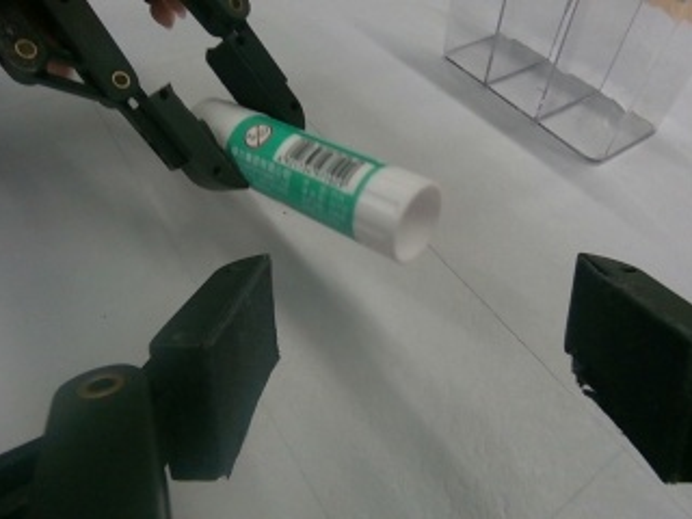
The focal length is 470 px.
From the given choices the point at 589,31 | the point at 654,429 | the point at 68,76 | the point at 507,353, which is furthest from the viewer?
the point at 589,31

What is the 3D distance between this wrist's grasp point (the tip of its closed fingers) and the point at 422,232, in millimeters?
29

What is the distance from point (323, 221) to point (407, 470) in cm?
8.5

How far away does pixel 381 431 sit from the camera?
15.9cm

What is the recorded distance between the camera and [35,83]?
5.51 inches

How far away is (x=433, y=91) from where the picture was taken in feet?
0.907

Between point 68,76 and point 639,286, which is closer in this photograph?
point 639,286

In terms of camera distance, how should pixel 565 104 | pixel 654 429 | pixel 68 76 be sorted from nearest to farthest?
pixel 654 429, pixel 68 76, pixel 565 104

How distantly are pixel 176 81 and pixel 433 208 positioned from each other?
0.697ft

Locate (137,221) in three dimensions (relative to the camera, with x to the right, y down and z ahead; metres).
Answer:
(-0.093, -0.017, 0.217)

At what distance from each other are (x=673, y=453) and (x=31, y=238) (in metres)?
0.238

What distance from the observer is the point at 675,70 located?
0.209m

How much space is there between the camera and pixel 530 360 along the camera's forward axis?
6.81 inches

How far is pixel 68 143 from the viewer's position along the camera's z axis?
0.818ft

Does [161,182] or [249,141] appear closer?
[249,141]

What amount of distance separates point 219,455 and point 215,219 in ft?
0.518

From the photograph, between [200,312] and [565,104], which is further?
[565,104]

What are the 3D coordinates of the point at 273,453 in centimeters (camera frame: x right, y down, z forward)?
(-2.3, 6.3, 15.6)

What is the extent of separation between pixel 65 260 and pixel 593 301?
202mm

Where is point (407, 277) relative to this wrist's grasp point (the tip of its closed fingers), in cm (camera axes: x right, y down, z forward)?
(0.9, 0.1, 8.5)

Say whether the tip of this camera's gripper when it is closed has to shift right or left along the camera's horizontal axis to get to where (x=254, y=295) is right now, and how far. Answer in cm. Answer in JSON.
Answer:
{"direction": "left", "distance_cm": 3.3}

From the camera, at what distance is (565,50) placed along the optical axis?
0.222 m

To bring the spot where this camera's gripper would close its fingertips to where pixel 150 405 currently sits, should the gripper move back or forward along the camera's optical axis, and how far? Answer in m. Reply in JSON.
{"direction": "back", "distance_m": 0.048}

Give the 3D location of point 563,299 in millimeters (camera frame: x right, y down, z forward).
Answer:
(90, 17, 189)

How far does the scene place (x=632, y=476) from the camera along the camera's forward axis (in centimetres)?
14.7

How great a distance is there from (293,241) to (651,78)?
0.175 meters

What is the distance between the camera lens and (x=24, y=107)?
0.876 ft
